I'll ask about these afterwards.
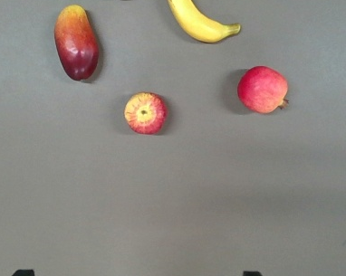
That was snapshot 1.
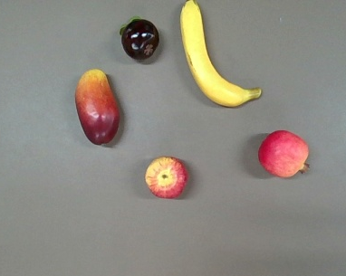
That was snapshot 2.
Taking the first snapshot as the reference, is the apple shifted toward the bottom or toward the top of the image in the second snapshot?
Toward the bottom
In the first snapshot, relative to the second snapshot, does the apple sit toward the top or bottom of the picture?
Top
